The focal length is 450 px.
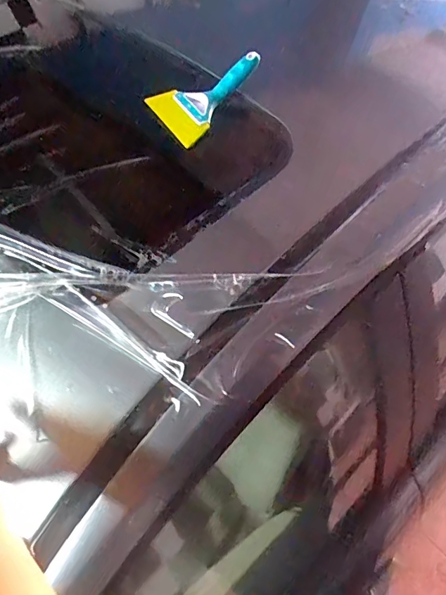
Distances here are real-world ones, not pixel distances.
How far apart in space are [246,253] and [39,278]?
814 millimetres

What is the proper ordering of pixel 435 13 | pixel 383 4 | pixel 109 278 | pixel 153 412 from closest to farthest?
pixel 153 412
pixel 109 278
pixel 435 13
pixel 383 4

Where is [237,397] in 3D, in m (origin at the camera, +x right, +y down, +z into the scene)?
(0.016, 0.110, 0.493)

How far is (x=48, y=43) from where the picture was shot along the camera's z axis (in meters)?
0.823

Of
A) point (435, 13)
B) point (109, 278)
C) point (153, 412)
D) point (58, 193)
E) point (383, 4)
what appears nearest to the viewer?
point (153, 412)

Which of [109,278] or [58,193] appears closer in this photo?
[109,278]

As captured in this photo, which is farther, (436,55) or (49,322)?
(436,55)

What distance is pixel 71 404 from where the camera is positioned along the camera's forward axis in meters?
0.495

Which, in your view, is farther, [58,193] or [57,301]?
[58,193]

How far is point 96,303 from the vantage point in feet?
1.757

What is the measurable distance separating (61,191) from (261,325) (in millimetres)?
351

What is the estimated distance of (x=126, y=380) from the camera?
49.6 centimetres

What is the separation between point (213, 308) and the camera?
52.4 centimetres

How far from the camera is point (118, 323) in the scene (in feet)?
1.717

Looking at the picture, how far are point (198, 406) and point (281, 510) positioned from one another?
2.495 feet

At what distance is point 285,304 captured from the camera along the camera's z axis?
524 mm

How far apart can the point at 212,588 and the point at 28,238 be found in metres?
0.877

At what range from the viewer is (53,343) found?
1.702 feet

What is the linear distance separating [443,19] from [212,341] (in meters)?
1.265

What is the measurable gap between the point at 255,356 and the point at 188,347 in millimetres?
76

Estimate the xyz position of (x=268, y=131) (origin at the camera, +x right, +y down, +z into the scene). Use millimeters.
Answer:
(69, -251, 679)

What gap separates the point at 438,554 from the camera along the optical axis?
1717mm

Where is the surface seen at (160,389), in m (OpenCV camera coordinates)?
(-0.068, 0.101, 0.488)
